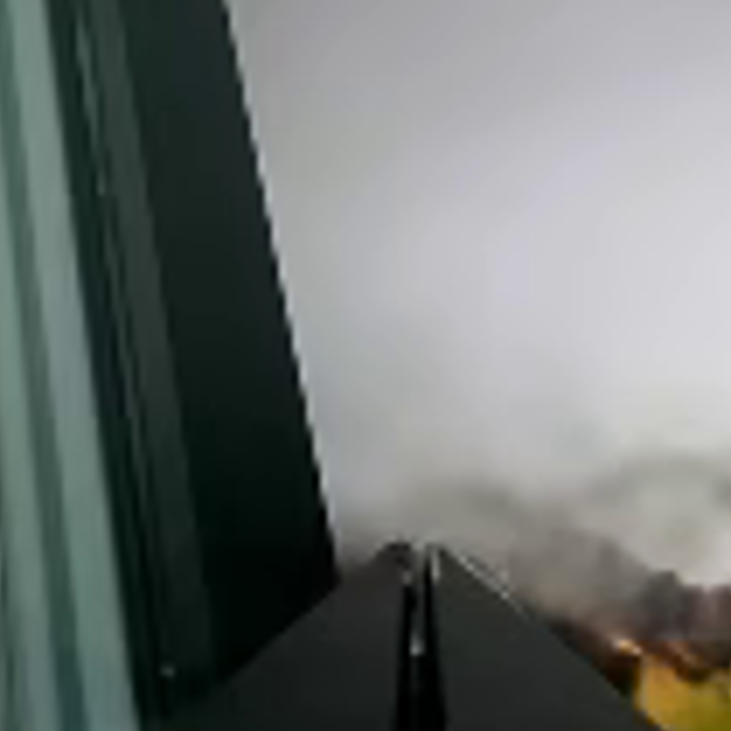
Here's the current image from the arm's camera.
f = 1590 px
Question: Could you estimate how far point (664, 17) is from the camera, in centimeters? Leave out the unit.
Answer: 56.0

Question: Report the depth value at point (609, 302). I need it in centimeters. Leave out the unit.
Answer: 50.7

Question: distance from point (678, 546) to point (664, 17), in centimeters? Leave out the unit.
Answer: 20.1

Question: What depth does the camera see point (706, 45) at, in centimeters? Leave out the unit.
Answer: 55.0

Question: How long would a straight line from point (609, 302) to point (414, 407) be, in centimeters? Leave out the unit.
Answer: 7.1

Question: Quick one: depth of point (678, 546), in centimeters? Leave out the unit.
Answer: 46.3

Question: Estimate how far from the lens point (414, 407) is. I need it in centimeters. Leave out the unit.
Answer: 50.1

